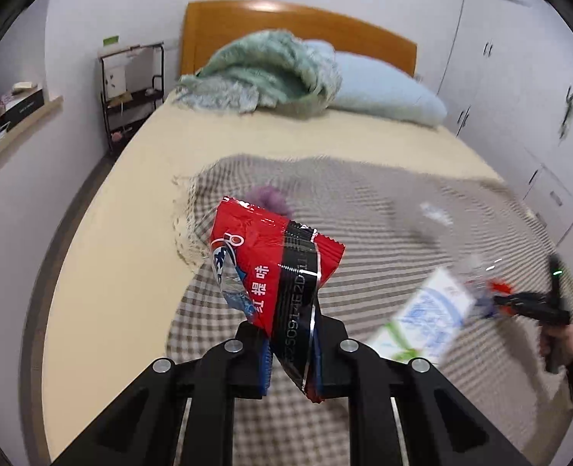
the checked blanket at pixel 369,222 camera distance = 0.413 m
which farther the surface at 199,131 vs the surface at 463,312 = the surface at 199,131
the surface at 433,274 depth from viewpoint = 0.247 m
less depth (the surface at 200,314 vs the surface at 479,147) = the surface at 200,314
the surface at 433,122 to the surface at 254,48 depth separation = 0.466 m
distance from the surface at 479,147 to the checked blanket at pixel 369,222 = 1.806 m
